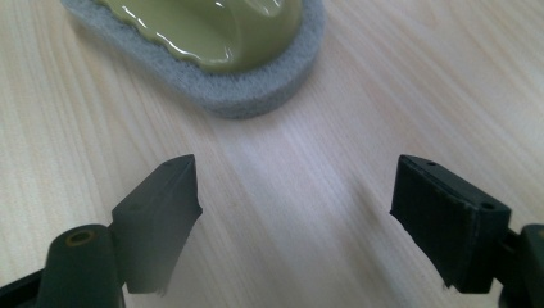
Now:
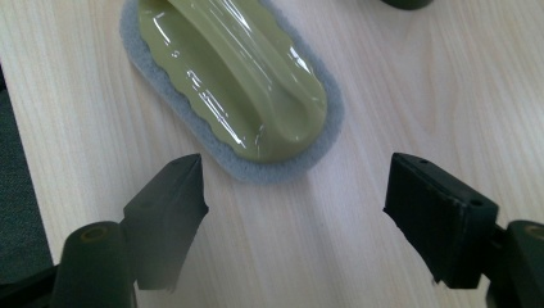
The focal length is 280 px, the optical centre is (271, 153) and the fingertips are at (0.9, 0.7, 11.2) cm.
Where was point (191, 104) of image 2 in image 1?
[138, 27]
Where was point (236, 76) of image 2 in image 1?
out of view
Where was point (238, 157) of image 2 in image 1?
[206, 73]
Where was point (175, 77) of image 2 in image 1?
[117, 7]
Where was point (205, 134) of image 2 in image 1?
[162, 57]
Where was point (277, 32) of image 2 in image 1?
out of view
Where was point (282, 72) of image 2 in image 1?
out of view
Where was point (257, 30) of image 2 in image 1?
out of view
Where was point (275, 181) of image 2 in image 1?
[259, 89]
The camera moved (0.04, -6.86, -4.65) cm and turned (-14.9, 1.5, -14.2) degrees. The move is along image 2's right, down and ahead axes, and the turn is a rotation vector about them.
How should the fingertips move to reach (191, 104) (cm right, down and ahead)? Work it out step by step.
In image 1: (138, 27)
Lens distortion: small
Corrected for the turn = (138, 27) rotated by (14.9, -1.5, 14.2) degrees = (155, -116)
Shift in y = -116 - 104 = -220 px
Pixels from centre = -116 - 153 = -269 px
Depth = (focal length × move down - pixels from centre × move ahead) / shift = (280 × (-6.86) - (-269) × (-4.65)) / (-220) = (-1920.8 - 1250.85) / (-220) = -3171.65 / (-220) = 14.4 cm
Right of the camera = (x - centre x) × depth / focal length = (191 - 271) × 14.4 / 280 = -4.1 cm
Down from the camera = (y - centre y) × depth / focal length = (104 - 153) × 14.4 / 280 = -2.5 cm
From the fingertips = (right, down, depth) - fingertips = (-4.1, -2.5, 14.4) - (0.9, 0.7, 11.2) = (-5.0, -3.2, 3.2) cm
Between the fingers? no
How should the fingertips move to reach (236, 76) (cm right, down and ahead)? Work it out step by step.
In image 1: out of view, so can't triangulate
Estimated depth ≈ 13.2 cm
Right of the camera = (x - centre x) × depth / focal length = (236 - 271) × 13.2 / 280 = -1.6 cm
Down from the camera = (y - centre y) × depth / focal length = (76 - 153) × 13.2 / 280 = -3.6 cm
From the fingertips = (right, down, depth) - fingertips = (-1.6, -3.6, 13.2) - (0.9, 0.7, 11.2) = (-2.5, -4.3, 2.0) cm
Between the fingers? no
